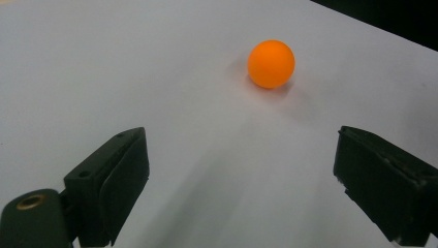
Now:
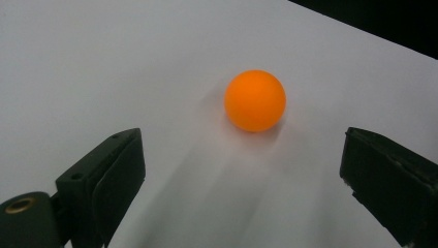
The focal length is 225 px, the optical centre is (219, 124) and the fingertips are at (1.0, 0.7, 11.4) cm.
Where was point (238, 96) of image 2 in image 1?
[258, 58]
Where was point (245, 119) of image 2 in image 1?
[263, 77]
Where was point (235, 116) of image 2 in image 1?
[255, 75]
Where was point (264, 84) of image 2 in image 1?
[279, 50]
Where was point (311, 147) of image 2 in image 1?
[313, 103]
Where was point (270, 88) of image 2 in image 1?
[283, 54]
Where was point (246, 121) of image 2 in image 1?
[264, 79]
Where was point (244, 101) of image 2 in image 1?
[263, 62]
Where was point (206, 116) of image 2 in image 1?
[231, 78]
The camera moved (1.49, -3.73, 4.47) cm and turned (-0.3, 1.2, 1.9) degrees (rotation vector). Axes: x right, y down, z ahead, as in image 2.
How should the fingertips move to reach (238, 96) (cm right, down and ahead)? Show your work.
Match in image 1: (258, 58)
Lens distortion: small
Corrected for the turn = (258, 58) rotated by (0.3, -1.2, -1.9) degrees = (251, 56)
Parallax in y = 56 - 96 = -40 px
Pixels from centre = 56 - 124 = -68 px
Depth = (focal length × move down - pixels from centre × move ahead) / parallax = (225 × (-3.73) - (-68) × 4.47) / (-40) = (-839.25 - (-303.96)) / (-40) = -535.29 / (-40) = 13.4 cm
Right of the camera = (x - centre x) × depth / focal length = (238 - 219) × 13.4 / 225 = 1.1 cm
Down from the camera = (y - centre y) × depth / focal length = (96 - 124) × 13.4 / 225 = -1.7 cm
Offset = (right, down, depth) - fingertips = (1.1, -1.7, 13.4) - (1.0, 0.7, 11.4) = (0.1, -2.4, 2.0) cm
Between the fingers? no
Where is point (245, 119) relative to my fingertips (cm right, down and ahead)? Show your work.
Match in image 1: (263, 77)
Lens distortion: small
Corrected for the turn = (263, 77) rotated by (0.3, -1.2, -1.9) degrees = (257, 75)
Parallax in y = 75 - 119 = -44 px
Pixels from centre = 75 - 124 = -49 px
Depth = (focal length × move down - pixels from centre × move ahead) / parallax = (225 × (-3.73) - (-49) × 4.47) / (-44) = (-839.25 - (-219.03)) / (-44) = -620.22 / (-44) = 14.1 cm
Right of the camera = (x - centre x) × depth / focal length = (245 - 219) × 14.1 / 225 = 1.6 cm
Down from the camera = (y - centre y) × depth / focal length = (119 - 124) × 14.1 / 225 = -0.3 cm
Offset = (right, down, depth) - fingertips = (1.6, -0.3, 14.1) - (1.0, 0.7, 11.4) = (0.6, -1.0, 2.7) cm
Between the fingers? no
